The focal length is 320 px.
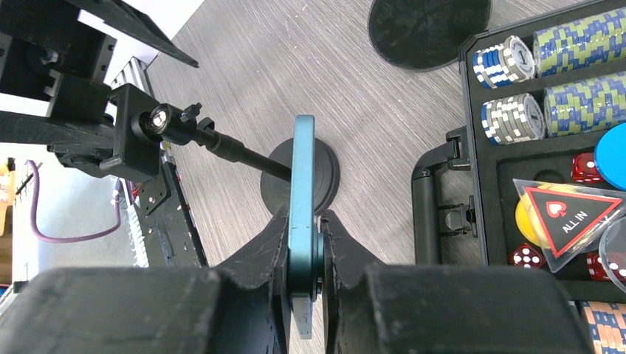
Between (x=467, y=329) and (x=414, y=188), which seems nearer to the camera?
(x=467, y=329)

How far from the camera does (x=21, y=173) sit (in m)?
0.94

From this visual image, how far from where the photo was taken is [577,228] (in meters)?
0.21

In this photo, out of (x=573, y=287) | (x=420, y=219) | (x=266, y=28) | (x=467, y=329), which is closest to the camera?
(x=467, y=329)

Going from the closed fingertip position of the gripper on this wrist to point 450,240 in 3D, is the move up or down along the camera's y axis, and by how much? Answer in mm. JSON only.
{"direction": "down", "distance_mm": 42}

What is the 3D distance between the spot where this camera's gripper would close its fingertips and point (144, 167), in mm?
161

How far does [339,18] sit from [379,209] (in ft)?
0.91

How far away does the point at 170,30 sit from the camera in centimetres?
68.2

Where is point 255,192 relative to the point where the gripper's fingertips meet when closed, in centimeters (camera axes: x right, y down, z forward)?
(-8.1, 0.3, 29.9)

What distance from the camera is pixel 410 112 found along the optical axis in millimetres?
358

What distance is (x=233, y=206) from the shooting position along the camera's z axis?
464mm

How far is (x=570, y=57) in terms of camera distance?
237mm

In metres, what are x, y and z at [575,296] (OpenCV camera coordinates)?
(0.173, 0.079, 0.209)

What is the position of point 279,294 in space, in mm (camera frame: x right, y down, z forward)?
(-8, 27, 75)

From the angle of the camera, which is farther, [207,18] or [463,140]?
[207,18]

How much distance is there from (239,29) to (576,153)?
1.700 feet

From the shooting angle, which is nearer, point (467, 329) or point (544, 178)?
point (467, 329)

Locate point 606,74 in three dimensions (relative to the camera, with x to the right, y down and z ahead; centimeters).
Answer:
(20.5, -7.3, 22.3)

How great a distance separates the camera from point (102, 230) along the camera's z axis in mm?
627

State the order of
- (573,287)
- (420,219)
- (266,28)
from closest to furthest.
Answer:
1. (573,287)
2. (420,219)
3. (266,28)

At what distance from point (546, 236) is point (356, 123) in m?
0.23

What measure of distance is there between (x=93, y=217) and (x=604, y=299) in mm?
792

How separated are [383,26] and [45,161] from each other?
0.97 metres

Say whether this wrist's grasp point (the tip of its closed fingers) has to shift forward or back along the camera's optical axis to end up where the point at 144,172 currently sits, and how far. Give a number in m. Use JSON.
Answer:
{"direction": "forward", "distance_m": 0.095}

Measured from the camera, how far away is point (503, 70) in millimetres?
260

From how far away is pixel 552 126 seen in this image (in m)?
0.23

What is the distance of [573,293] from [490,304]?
0.803 feet
